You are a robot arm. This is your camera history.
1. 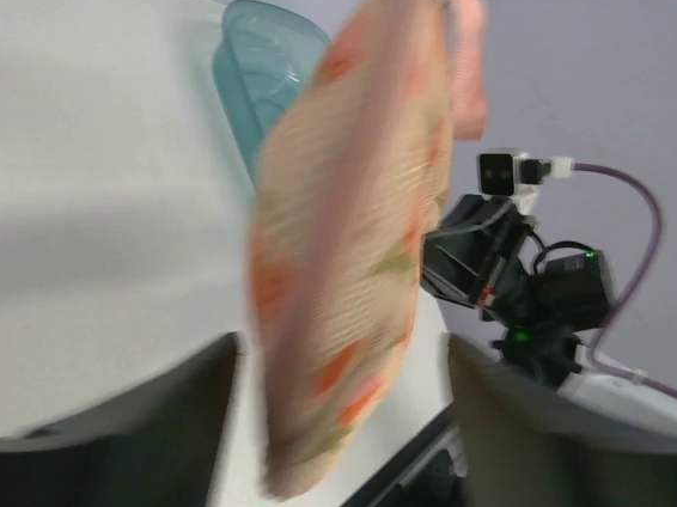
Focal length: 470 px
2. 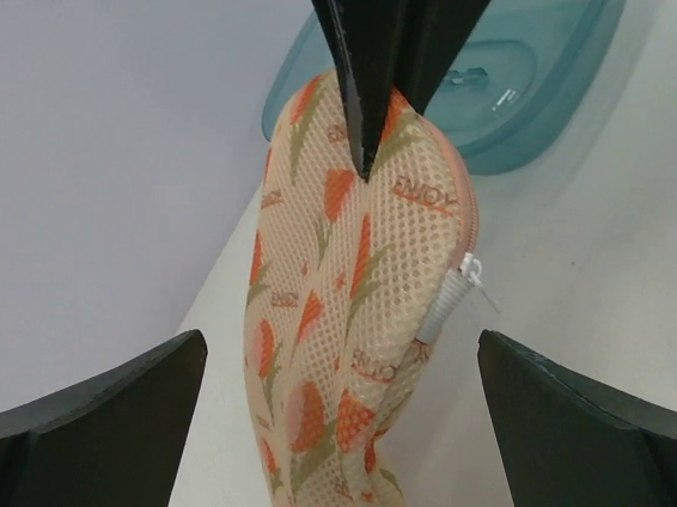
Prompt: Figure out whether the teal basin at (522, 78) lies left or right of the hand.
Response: Right.

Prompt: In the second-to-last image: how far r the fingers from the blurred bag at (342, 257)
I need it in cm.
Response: About 5.0 centimetres.

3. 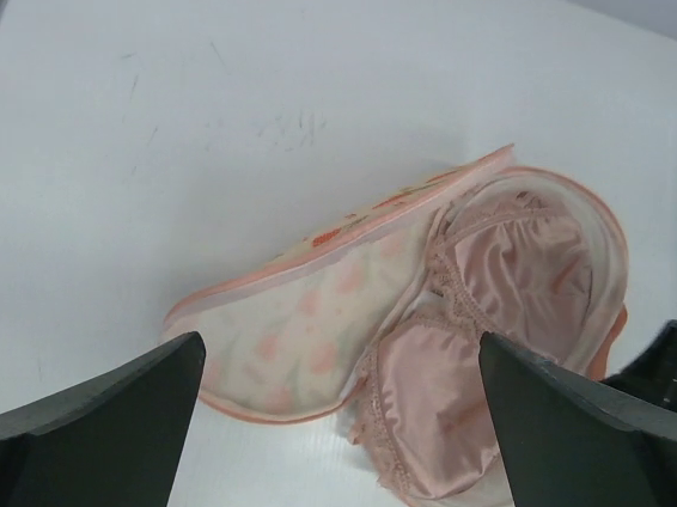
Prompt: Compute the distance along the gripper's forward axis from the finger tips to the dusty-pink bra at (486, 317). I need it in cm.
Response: About 13.3 centimetres.

